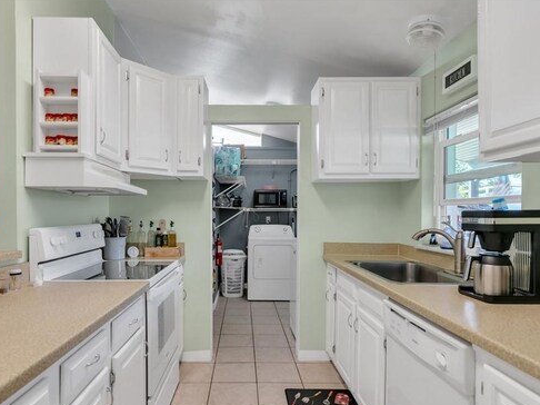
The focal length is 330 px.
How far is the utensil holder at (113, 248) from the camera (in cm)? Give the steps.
Edges: (114, 236), (114, 260)
True size ≈ 17.7 cm
Size in pixels = 260 − 236 = 24 px
Distance = focal length × true size ÷ size in pixels = 330 × 17.7 ÷ 24 = 243.4 cm
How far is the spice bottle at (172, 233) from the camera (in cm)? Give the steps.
Edges: (171, 220), (172, 247)
True size ≈ 22.8 cm
Size in pixels = √((172 − 171)² + (247 − 220)²) = 27 px
Distance = focal length × true size ÷ size in pixels = 330 × 22.8 ÷ 27 = 278.7 cm
